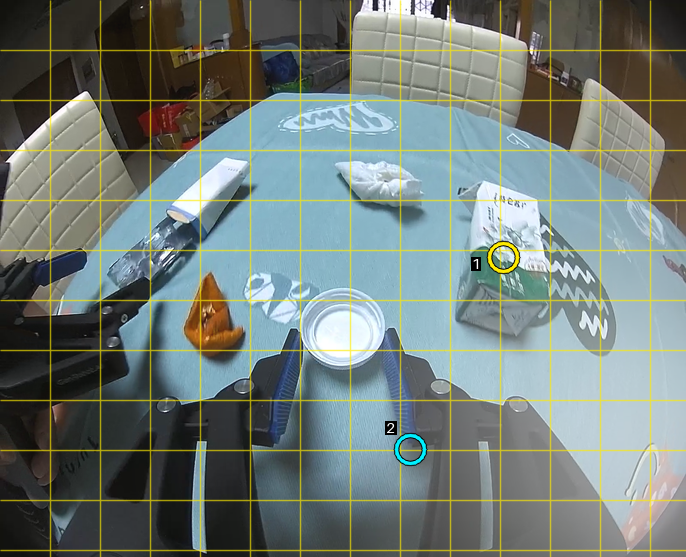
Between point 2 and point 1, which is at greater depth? point 1
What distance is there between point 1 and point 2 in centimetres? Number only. 11.4
